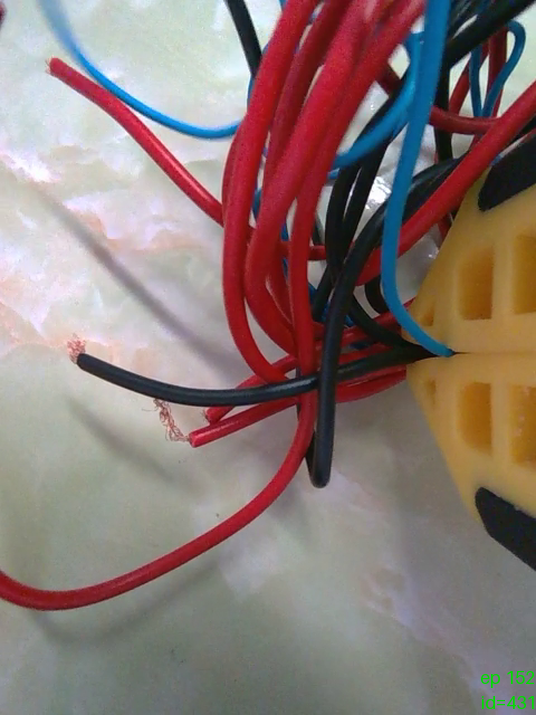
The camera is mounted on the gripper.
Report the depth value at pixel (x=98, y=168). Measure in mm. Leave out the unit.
126
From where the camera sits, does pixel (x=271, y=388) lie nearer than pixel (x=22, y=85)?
yes
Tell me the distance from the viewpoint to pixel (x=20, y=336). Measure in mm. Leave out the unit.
119
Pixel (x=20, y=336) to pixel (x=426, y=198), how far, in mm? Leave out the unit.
107
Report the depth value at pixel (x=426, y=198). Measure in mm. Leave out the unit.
76
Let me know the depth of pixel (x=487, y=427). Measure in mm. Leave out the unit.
71
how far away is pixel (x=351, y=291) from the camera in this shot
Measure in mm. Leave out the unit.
76
